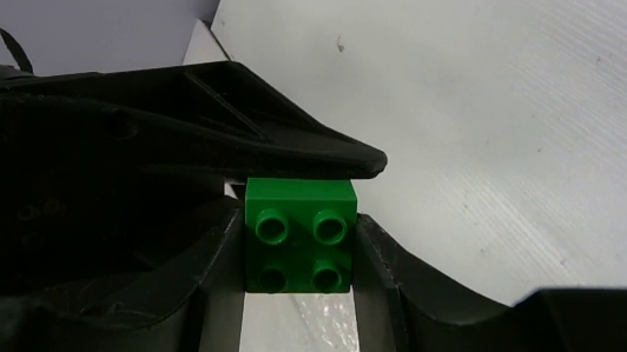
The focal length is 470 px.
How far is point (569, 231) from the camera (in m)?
0.305
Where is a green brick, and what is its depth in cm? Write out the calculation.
Location: (298, 220)
Edge pixels: (301, 180), (301, 291)
Apparent size = 291 - 180 = 111 px
True size ≈ 3.2 cm
Distance from the camera = focal length · true size / apparent size = 470 · 3.2 / 111 = 13.5 cm
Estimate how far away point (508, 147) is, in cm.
34.0
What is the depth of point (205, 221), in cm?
17.0
